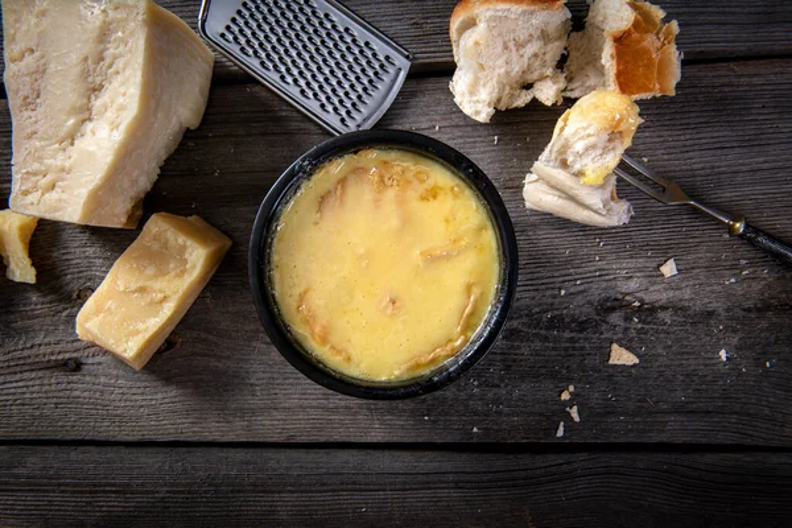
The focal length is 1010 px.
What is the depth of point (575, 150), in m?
0.45
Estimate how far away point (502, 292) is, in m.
0.44
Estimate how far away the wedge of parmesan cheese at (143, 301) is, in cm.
47.1
